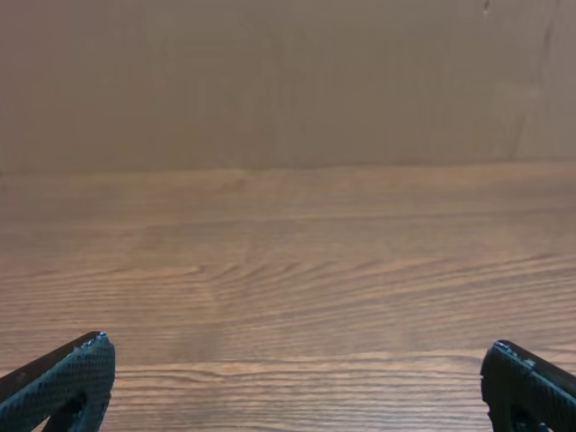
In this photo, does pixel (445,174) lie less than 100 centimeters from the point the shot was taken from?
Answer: Yes
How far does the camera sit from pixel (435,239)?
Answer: 43.2 centimeters
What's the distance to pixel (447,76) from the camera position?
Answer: 54.2 centimeters
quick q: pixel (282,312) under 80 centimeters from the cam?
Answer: Yes
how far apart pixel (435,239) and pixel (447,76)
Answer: 25.7 centimeters
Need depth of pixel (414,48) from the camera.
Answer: 52.2 centimeters
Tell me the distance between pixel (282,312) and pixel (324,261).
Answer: 8.5 centimeters
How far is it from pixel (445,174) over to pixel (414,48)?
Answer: 18.6 centimeters
